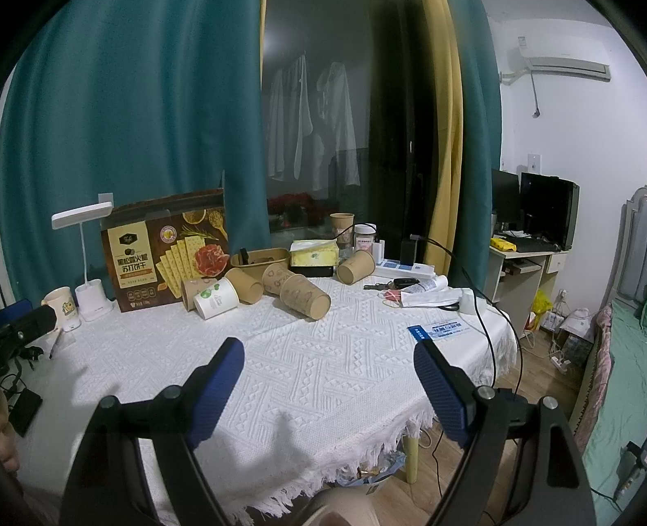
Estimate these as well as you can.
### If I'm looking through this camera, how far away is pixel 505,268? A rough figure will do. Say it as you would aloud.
Ninety-nine centimetres

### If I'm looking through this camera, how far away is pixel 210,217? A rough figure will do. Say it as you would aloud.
Fifty-four centimetres

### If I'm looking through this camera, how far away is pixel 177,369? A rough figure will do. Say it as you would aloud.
Thirty-three centimetres

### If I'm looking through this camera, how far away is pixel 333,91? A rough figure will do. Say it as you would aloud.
One hundred twenty centimetres

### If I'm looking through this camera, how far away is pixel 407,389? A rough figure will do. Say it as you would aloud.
Thirty centimetres

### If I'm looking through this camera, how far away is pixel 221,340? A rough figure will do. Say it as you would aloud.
Forty-two centimetres

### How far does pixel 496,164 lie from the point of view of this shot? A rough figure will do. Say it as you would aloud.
One hundred fifteen centimetres

